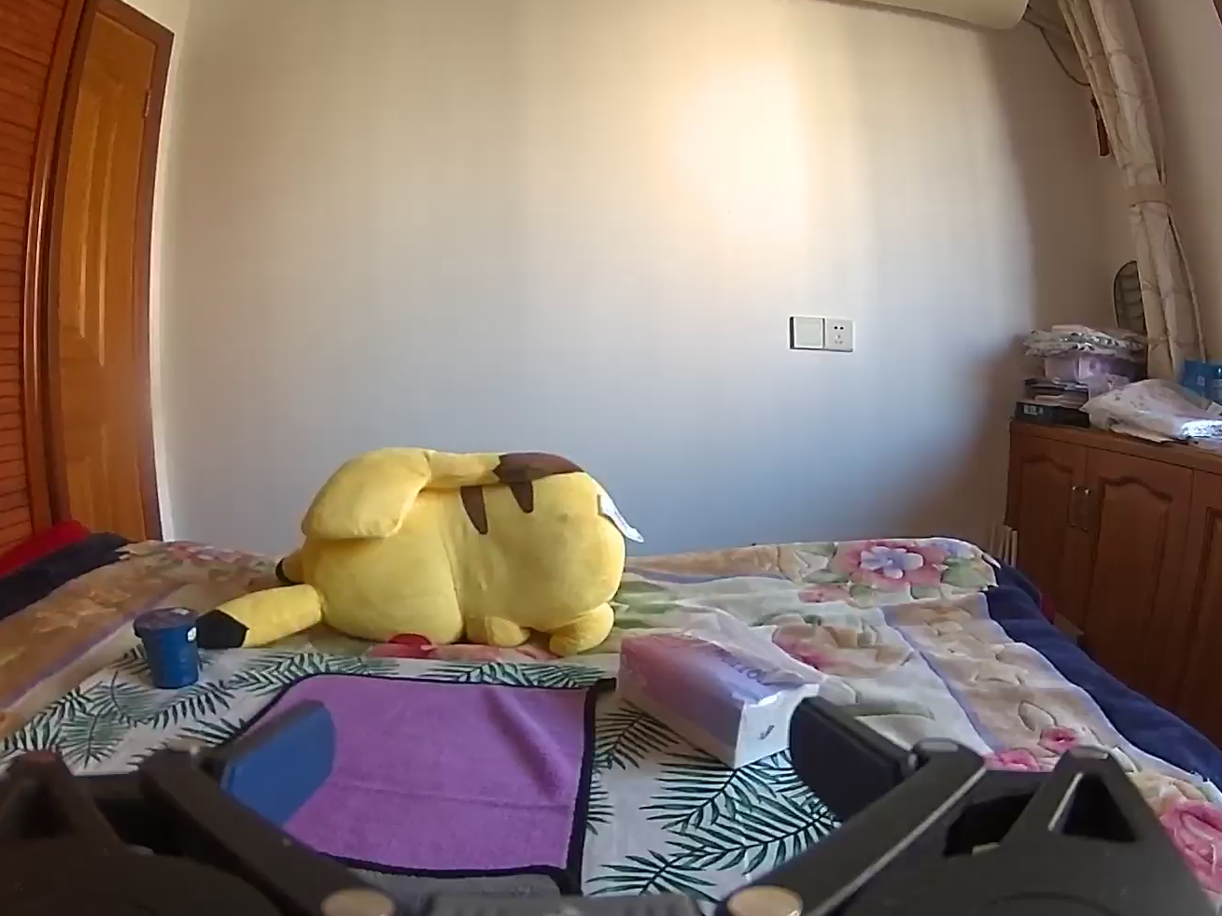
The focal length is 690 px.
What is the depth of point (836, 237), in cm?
158.5
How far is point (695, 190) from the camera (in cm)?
160.0
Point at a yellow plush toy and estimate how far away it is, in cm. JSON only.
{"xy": [445, 547], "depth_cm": 77.4}
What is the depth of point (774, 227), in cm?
159.9
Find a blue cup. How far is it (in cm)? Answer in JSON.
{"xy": [165, 631], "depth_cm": 57.0}
